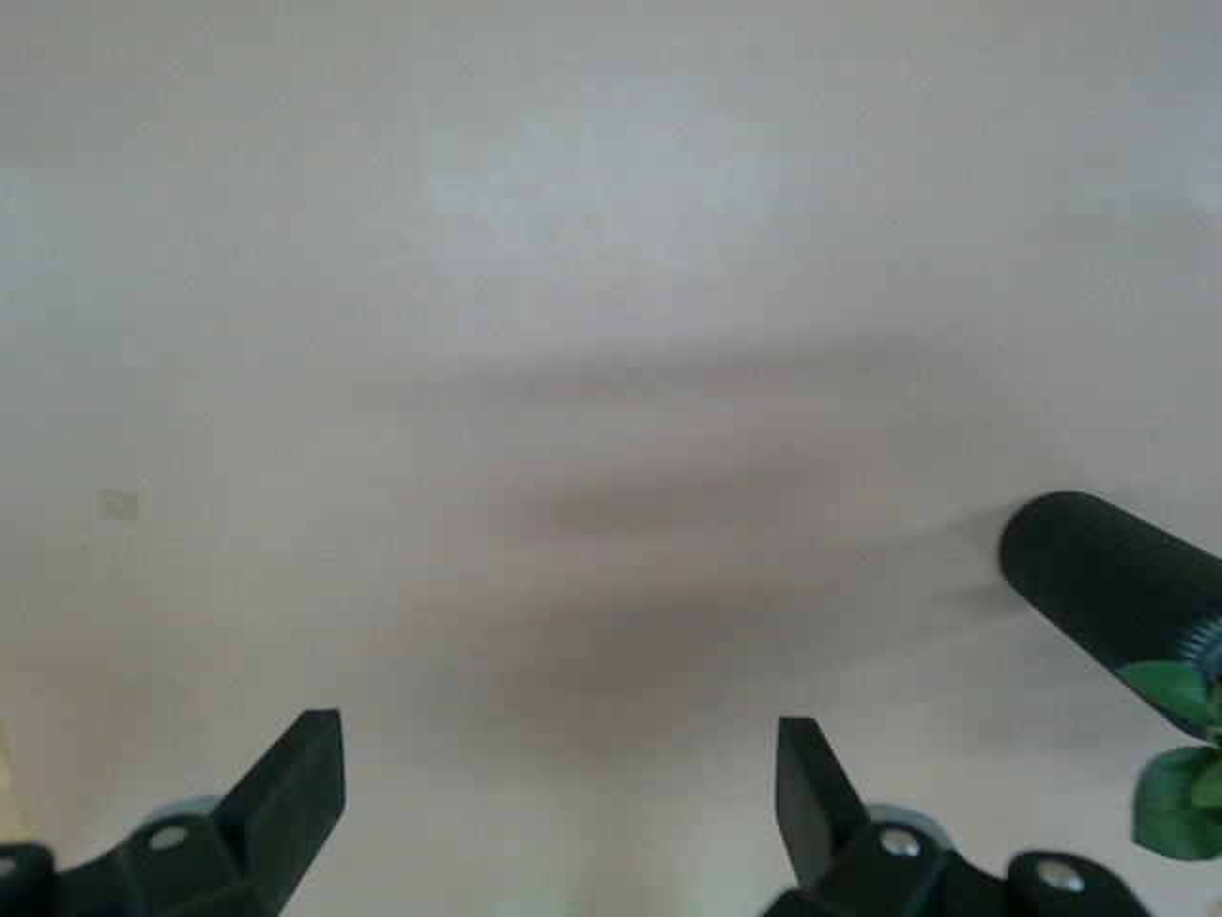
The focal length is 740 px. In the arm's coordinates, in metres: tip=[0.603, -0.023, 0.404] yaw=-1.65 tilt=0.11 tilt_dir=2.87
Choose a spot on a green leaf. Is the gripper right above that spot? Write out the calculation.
Green leaf: at (1173, 830)
Spot straight below the gripper: (607, 420)
Gap right in the image ≈ 0.271 m
Gap up in the image ≈ -0.158 m
Image right, in the arm's axes = (cos(yaw), sin(yaw)) = (cos(-1.65), sin(-1.65)) = (-0.079, -0.997)
Image up, in the arm's axes = (-sin(yaw), cos(yaw)) = (0.997, -0.079)
Move = gap right × image right + gap up × image up = 0.271 × (-0.079, -0.997) + (-0.158) × (0.997, -0.079) = (-0.179, -0.258) m
Target = tip + move = (0.603, -0.023) + (-0.179, -0.258) = (0.424, -0.281) m
Distance to move = √((-0.179)² + (-0.258)²) = 0.314 m
Lined up (within 0.02 m)? 0.314 ≥ 0.02, so no
